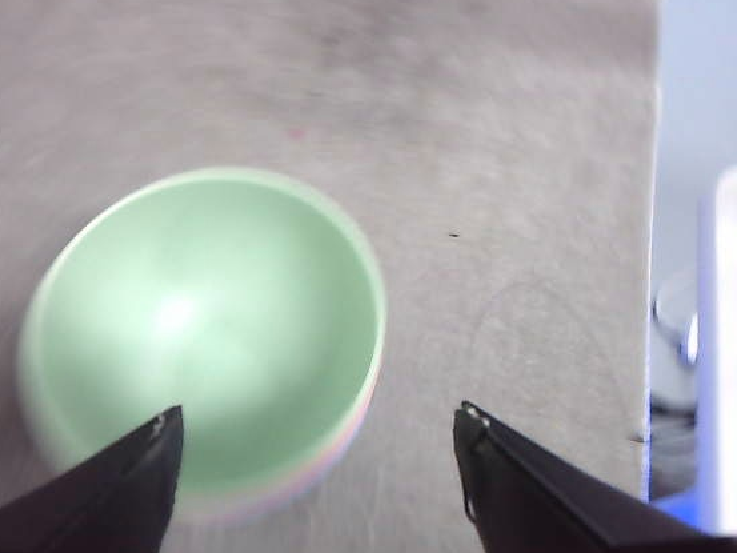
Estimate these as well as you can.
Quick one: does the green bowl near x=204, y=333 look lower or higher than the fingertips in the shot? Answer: higher
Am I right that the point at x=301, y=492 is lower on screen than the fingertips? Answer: yes
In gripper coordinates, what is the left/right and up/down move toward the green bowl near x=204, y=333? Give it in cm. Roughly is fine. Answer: 6 centimetres left and 5 centimetres down
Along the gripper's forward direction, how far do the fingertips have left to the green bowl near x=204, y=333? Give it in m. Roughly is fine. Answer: 0.18 metres
